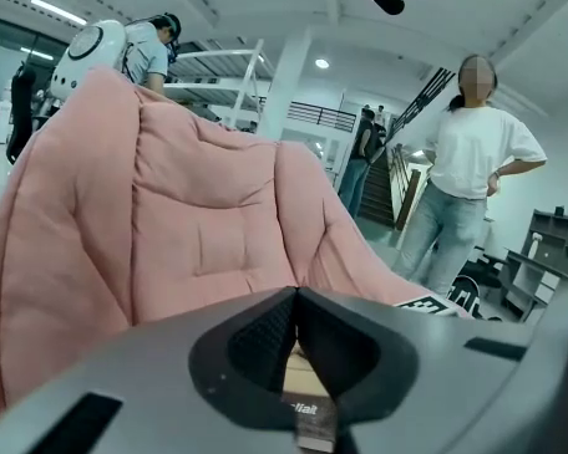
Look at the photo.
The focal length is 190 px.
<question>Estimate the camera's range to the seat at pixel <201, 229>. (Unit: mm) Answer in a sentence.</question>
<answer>In this image, the depth of the seat at pixel <201, 229> is roughly 354 millimeters.</answer>
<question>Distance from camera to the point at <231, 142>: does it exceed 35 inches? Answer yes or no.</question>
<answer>no</answer>
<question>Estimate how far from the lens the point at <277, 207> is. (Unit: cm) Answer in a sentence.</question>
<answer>Measured from the camera, the point at <277, 207> is 49.9 centimeters away.</answer>
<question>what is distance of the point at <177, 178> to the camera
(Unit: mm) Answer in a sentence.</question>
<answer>Relative to the camera, the point at <177, 178> sits at a depth of 311 millimeters.</answer>
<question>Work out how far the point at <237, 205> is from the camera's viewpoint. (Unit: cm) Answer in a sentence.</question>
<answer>The estimated depth of the point at <237, 205> from the camera is 42.7 centimeters.</answer>
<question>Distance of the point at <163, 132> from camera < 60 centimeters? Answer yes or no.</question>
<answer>yes</answer>
